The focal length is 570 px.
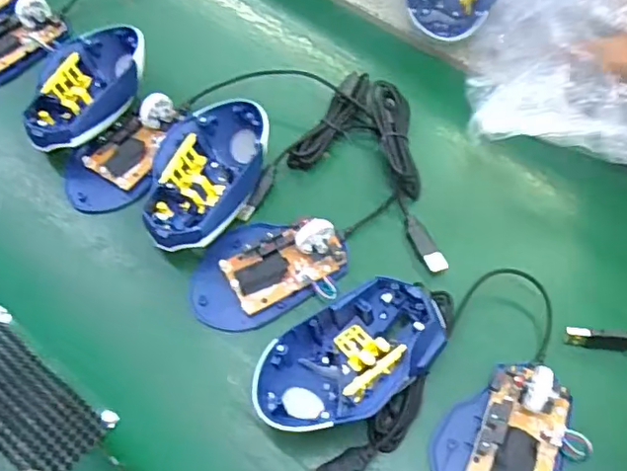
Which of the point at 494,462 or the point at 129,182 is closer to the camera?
the point at 494,462

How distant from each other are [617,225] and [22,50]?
1.698 ft

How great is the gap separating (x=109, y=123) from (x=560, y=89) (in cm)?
33.6

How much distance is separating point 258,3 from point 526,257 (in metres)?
0.34

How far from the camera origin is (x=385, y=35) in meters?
0.51

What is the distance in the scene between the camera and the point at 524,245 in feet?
1.43

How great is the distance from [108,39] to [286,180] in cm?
19.9

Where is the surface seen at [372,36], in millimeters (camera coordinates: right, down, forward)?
(54, -180, 514)

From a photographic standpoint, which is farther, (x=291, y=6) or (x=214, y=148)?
(x=291, y=6)

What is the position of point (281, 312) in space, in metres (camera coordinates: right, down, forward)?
(-0.021, 0.052, 0.382)

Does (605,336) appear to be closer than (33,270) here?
Yes

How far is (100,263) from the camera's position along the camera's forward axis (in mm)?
410

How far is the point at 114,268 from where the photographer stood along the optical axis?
0.41 m

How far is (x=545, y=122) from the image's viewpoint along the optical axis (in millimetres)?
403

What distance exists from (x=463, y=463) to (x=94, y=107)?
0.36m

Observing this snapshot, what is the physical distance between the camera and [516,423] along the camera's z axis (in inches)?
13.06

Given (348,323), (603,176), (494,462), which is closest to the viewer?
(494,462)

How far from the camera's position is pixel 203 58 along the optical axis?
1.692 ft

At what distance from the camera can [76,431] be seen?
0.35m

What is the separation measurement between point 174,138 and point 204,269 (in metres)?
0.10

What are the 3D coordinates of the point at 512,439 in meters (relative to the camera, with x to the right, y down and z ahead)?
(0.117, 0.120, 0.327)

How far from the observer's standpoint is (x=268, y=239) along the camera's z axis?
1.299 ft

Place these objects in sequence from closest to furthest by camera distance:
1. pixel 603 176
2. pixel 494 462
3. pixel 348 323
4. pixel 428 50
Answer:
pixel 494 462 → pixel 348 323 → pixel 603 176 → pixel 428 50
